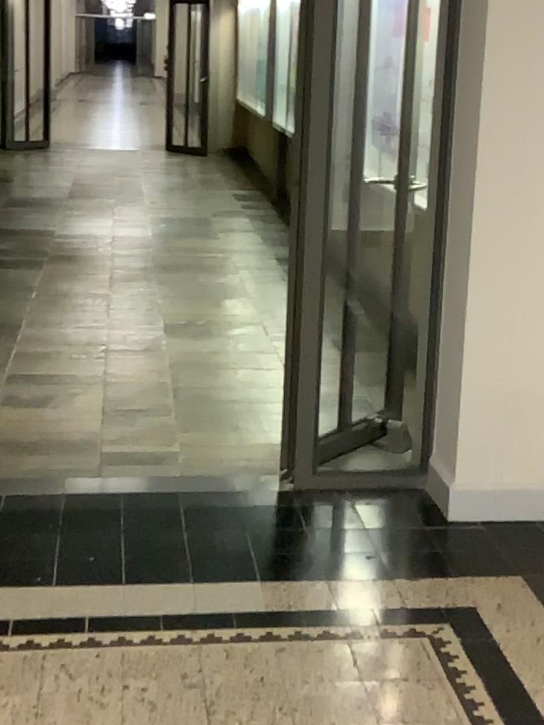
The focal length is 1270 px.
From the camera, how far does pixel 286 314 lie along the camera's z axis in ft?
15.0

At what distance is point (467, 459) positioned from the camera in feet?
14.3

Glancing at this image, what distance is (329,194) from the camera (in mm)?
4353

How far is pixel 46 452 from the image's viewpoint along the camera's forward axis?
4855 mm

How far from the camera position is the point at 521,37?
4.01 meters

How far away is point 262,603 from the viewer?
369cm

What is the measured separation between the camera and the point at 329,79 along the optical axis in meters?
4.26

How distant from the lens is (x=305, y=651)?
3458mm

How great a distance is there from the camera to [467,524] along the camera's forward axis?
170 inches
